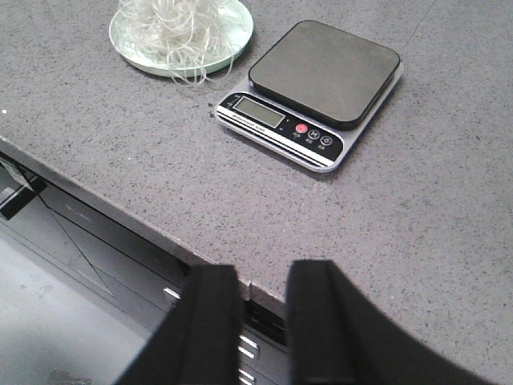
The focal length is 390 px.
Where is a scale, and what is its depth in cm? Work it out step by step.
Position in the image: (307, 99)
Edges: (263, 56), (364, 127)
Apparent size = √((364 − 263)² + (127 − 56)²) = 123 px
True size ≈ 14.2 cm
Depth = focal length × true size / apparent size = 390 × 14.2 / 123 = 45.0 cm
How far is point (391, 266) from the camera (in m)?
0.344
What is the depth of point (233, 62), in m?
0.503
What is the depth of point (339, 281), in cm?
10.0
